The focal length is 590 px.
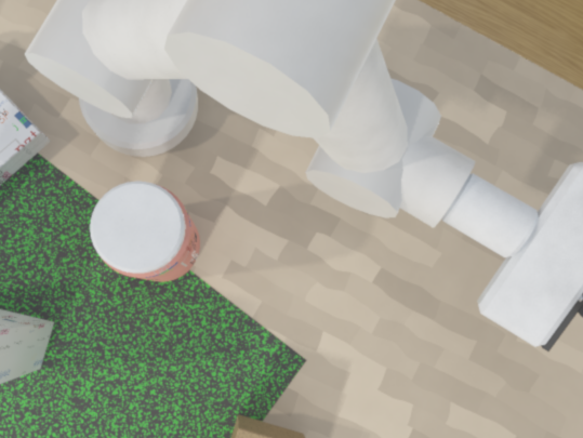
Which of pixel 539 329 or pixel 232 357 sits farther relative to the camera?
pixel 232 357

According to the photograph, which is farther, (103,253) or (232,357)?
(232,357)

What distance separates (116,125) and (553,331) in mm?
378

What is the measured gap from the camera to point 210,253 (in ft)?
1.718

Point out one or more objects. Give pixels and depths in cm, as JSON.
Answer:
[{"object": "jar", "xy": [145, 231], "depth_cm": 37.8}]

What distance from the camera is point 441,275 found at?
1.775 ft

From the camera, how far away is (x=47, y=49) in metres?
0.354

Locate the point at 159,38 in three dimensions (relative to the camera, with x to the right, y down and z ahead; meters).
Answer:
(-0.064, -0.087, 0.284)

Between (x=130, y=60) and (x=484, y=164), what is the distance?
14.16 inches

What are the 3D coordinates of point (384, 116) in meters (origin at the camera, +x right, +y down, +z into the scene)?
(0.053, -0.058, 0.336)

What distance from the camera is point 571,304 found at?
0.423m

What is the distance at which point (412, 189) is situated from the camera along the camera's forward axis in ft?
1.386

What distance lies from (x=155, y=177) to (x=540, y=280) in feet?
1.074

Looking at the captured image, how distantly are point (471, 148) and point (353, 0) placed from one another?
1.221 feet

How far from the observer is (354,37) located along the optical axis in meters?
0.224

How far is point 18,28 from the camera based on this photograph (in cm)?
53.3

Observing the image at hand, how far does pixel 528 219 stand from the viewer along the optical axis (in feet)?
1.366

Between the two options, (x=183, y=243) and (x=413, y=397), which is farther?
(x=413, y=397)
